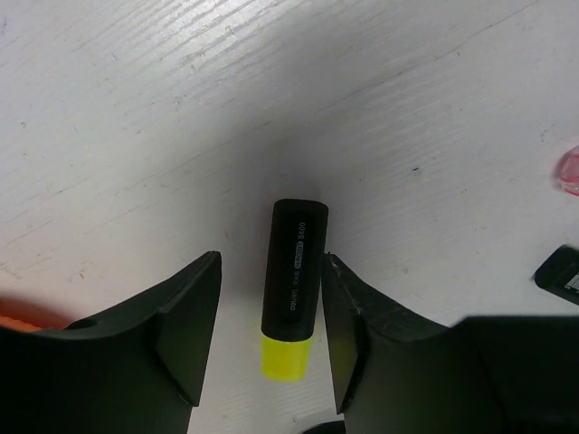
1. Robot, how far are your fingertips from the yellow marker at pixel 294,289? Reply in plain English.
From the end effector fingertips to the yellow marker at pixel 294,289 it is 0.027 m.
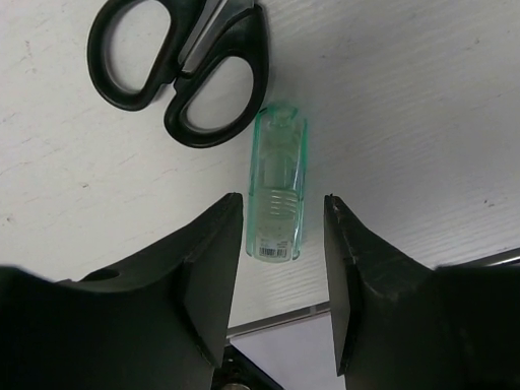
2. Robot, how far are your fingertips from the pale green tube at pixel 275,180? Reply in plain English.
From the end effector fingertips to the pale green tube at pixel 275,180 it is 0.020 m.
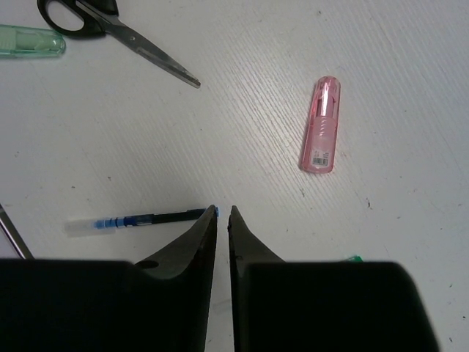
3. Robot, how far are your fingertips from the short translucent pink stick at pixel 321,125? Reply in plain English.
From the end effector fingertips to the short translucent pink stick at pixel 321,125 it is 0.143 m.
